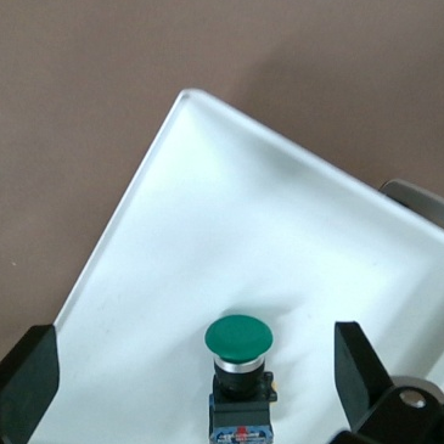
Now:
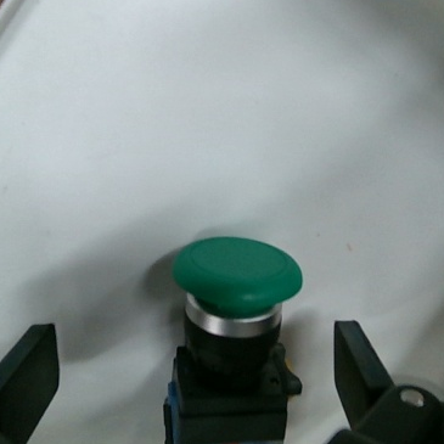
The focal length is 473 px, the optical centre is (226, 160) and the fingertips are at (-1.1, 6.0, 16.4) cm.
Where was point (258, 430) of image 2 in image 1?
[256, 419]
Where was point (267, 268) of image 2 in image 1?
[255, 334]
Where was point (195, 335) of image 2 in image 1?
[219, 372]
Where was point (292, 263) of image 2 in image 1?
[272, 329]
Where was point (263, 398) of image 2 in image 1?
[258, 402]
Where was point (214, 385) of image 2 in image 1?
[231, 396]
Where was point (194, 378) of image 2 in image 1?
[220, 393]
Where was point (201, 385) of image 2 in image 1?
[223, 396]
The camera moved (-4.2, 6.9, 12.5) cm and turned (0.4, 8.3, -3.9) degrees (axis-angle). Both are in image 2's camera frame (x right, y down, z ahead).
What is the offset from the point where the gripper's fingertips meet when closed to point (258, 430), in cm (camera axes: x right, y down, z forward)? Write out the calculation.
Match in image 1: (256, 419)
Lens distortion: small
Without the rotation = (256, 419) rotated by (-0.4, -8.3, 3.9) degrees = (169, 423)
Parallax in x = 169 - 258 = -89 px
Pixels from centre = 169 - 226 = -57 px
Depth = (focal length · move right - pixels from centre · move ahead) / parallax = (473 · (-4.2) - (-57) · 12.5) / (-89) = (-1986.6 - (-712.5)) / (-89) = -1274.1 / (-89) = 14.3 cm
Right of the camera = (x - centre x) · depth / focal length = (258 - 226) · 14.3 / 473 = 1.0 cm
Down from the camera = (y - centre y) · depth / focal length = (430 - 160) · 14.3 / 473 = 8.2 cm
From the fingertips = (right, down, depth) - fingertips = (1.0, 8.2, 14.3) - (-1.1, 6.0, 16.4) = (2.1, 2.2, -2.1) cm
Between the fingers? no
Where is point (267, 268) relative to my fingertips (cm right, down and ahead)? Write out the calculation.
Match in image 1: (255, 334)
Lens distortion: small
Without the rotation = (255, 334) rotated by (-0.4, -8.3, 3.9) degrees = (174, 338)
Parallax in x = 174 - 267 = -93 px
Pixels from centre = 174 - 226 = -52 px
Depth = (focal length · move right - pixels from centre · move ahead) / parallax = (473 · (-4.2) - (-52) · 12.5) / (-93) = (-1986.6 - (-650)) / (-93) = -1336.6 / (-93) = 14.4 cm
Right of the camera = (x - centre x) · depth / focal length = (267 - 226) · 14.4 / 473 = 1.2 cm
Down from the camera = (y - centre y) · depth / focal length = (268 - 160) · 14.4 / 473 = 3.3 cm
From the fingertips = (right, down, depth) - fingertips = (1.2, 3.3, 14.4) - (-1.1, 6.0, 16.4) = (2.3, -2.7, -2.0) cm
Between the fingers? no
